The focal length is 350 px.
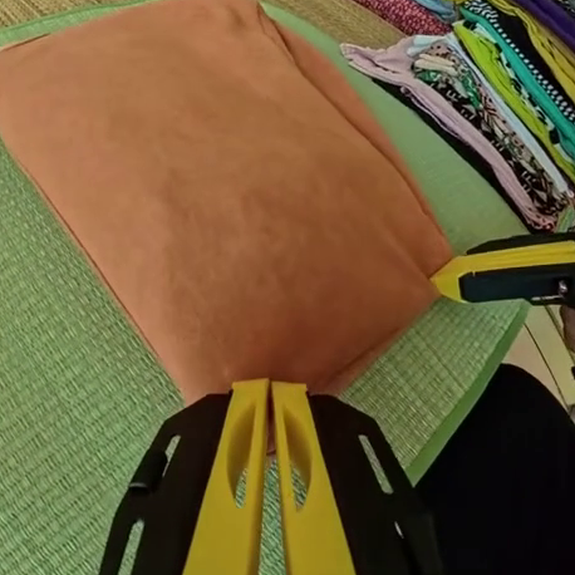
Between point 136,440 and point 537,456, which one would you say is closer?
point 136,440

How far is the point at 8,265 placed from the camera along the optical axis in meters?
0.228

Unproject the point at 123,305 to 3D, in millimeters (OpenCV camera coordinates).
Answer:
(-104, 7, 212)

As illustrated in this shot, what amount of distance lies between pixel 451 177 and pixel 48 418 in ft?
1.939

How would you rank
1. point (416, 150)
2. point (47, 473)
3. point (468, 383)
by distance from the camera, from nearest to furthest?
point (47, 473) → point (468, 383) → point (416, 150)

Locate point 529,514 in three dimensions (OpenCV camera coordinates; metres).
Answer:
(0.238, 0.193, 0.240)

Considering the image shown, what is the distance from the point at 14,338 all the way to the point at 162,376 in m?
0.115

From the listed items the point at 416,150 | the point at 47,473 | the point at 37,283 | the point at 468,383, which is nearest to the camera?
the point at 47,473

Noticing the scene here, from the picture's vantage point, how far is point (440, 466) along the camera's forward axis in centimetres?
27.3

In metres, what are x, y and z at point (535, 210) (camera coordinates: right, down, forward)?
(0.434, -0.167, 0.554)

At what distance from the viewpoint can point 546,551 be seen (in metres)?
0.213

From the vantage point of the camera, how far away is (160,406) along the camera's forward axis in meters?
0.214

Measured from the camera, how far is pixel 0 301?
0.214m

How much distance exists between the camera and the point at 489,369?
33.7 centimetres

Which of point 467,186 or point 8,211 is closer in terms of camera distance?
point 8,211

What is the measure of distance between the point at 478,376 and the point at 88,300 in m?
0.363

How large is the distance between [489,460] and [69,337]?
0.374 meters

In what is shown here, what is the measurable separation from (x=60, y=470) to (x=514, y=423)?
40.1cm

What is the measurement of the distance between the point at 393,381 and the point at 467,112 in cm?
55.4

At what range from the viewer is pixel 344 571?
5.3cm

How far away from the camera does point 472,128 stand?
573mm

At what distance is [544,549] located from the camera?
8.49 inches

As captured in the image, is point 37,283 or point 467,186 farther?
point 467,186
